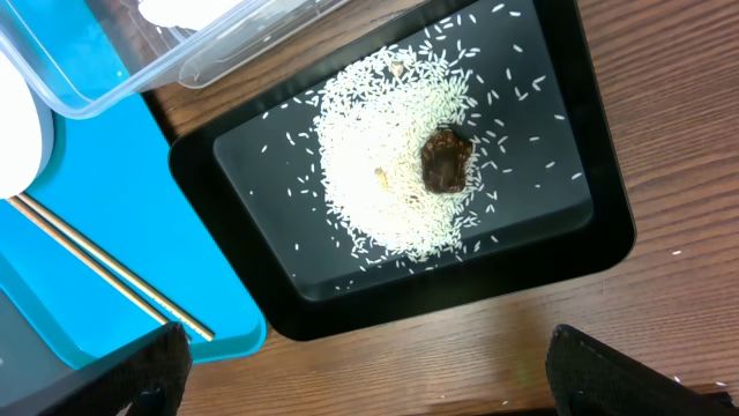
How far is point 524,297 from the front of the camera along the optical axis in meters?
0.298

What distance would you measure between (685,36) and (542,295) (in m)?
0.190

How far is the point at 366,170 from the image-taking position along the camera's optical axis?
0.906ft

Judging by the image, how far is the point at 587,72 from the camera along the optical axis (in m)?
0.197

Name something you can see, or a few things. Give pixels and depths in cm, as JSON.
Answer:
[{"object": "black tray", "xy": [266, 302], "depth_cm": 31.5}]

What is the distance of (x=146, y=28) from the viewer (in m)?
0.258

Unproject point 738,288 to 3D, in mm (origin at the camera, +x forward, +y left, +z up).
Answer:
(259, -259, -57)

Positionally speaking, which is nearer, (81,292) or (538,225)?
(538,225)

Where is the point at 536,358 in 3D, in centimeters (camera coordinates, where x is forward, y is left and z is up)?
(32.0, -14.6, -13.1)

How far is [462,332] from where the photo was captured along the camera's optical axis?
0.325 m

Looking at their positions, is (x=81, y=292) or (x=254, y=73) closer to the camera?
(x=254, y=73)

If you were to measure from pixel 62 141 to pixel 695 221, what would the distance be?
1.640ft

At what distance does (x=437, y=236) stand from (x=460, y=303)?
0.171 feet

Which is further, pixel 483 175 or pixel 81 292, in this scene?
pixel 81 292

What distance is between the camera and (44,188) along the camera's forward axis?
14.05 inches

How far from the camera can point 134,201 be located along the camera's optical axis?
0.340 m

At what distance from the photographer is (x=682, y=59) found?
0.696 ft

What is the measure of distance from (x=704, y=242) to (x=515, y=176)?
134 millimetres
